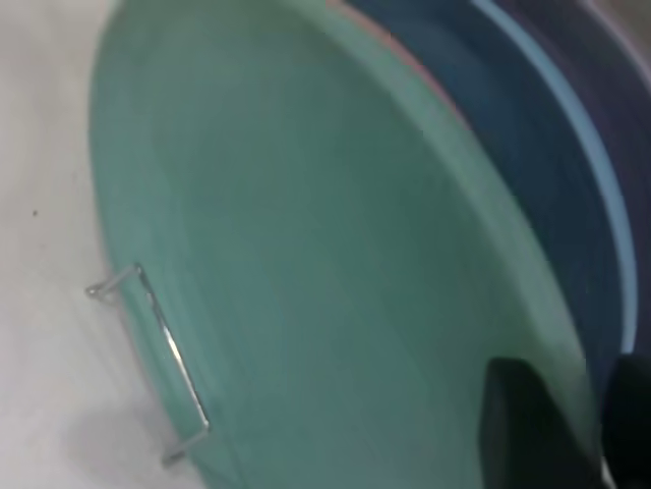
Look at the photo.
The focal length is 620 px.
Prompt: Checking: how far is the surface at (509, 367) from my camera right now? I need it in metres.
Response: The surface at (509, 367) sits about 0.118 m away.

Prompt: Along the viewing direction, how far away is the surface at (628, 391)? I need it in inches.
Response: About 4.7 in from the camera.

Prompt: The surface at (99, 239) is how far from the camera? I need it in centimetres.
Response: Approximately 29.8 cm.

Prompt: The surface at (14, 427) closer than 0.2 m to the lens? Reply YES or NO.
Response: NO

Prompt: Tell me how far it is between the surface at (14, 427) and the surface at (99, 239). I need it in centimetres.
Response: I'd say 9.0 cm.

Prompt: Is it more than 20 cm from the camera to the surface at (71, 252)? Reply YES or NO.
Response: YES

